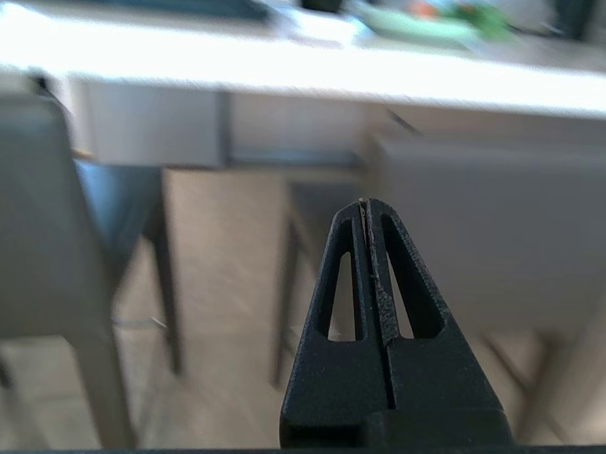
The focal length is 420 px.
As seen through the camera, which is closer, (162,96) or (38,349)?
(38,349)

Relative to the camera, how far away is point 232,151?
2337 mm

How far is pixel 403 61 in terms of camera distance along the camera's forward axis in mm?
398

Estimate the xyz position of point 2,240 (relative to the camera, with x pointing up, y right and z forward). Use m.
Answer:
(-0.012, -0.278, 0.409)

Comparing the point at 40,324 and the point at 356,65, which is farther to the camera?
the point at 40,324

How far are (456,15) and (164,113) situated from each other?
176.3 cm

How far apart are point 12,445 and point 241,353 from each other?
521mm

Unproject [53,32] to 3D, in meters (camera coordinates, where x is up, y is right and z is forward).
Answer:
(0.154, -0.196, 0.345)

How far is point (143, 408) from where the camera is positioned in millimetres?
1020

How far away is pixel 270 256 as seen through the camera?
158.3 centimetres

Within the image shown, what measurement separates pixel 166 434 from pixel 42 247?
706 millimetres

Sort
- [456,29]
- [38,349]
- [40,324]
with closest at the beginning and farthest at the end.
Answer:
[40,324] < [456,29] < [38,349]

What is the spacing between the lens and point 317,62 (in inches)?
15.19

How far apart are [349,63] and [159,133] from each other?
75.38 inches

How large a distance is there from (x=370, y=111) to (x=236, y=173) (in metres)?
0.751

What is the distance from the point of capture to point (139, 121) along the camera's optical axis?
208.2 cm

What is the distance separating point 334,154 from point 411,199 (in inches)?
82.05

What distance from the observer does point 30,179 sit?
15.09 inches

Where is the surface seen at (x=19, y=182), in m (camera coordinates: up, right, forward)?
(0.039, -0.246, 0.383)

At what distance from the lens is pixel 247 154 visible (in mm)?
2360

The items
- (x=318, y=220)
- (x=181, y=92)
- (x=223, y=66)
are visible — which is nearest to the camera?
(x=223, y=66)

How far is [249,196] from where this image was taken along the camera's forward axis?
6.450 ft

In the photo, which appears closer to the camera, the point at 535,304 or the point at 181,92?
the point at 535,304
